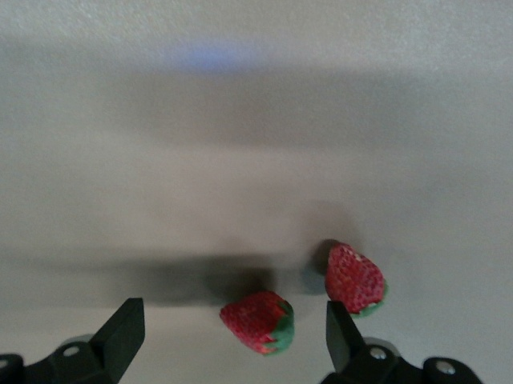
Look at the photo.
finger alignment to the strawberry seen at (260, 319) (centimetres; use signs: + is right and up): 1.2, -0.3
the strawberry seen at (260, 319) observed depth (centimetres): 15.5
